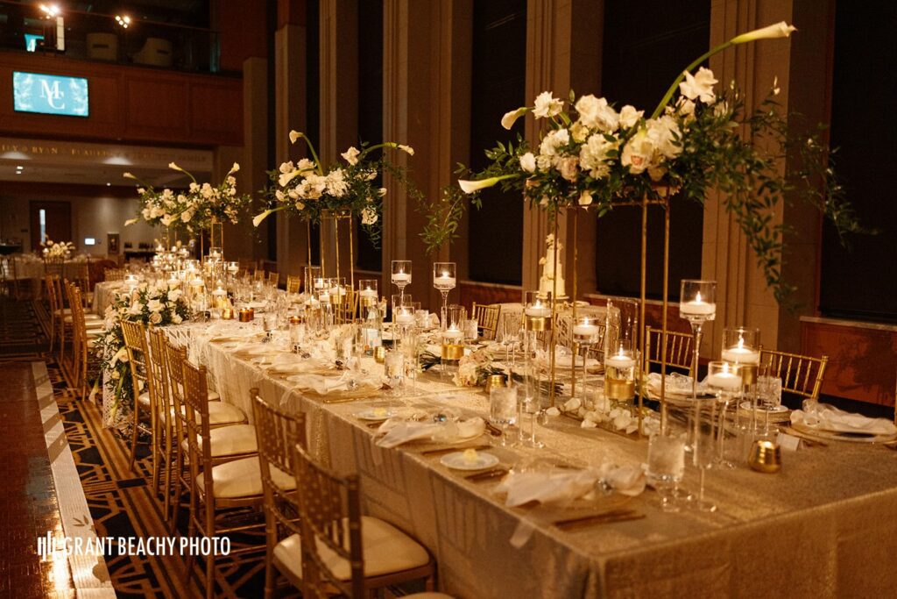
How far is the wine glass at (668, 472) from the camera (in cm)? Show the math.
Opposite edges: (670, 434), (665, 510)
Real span ~ 19.0 cm
Span in pixels = sqrt((670 - 665)**2 + (510 - 434)**2) = 76 px
Focal length ~ 740 px
Distance = focal length * real span / span in pixels = 740 * 19.0 / 76 = 185.0 cm
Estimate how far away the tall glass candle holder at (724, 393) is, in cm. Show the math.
Opposite edges: (725, 361), (725, 466)
Real span ~ 30.3 cm
Span in pixels = 466 - 361 = 105 px
Distance = focal length * real span / span in pixels = 740 * 30.3 / 105 = 213.5 cm
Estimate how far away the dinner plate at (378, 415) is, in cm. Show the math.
Opposite edges: (356, 417), (395, 412)
Real span ~ 13.7 cm
Span in pixels = sqrt((395 - 356)**2 + (417 - 412)**2) = 39 px
Distance = focal length * real span / span in pixels = 740 * 13.7 / 39 = 259.9 cm
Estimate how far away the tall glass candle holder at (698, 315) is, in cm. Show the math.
Opposite edges: (695, 279), (695, 397)
Real span ~ 33.3 cm
Span in pixels = 397 - 279 = 118 px
Distance = focal length * real span / span in pixels = 740 * 33.3 / 118 = 208.8 cm
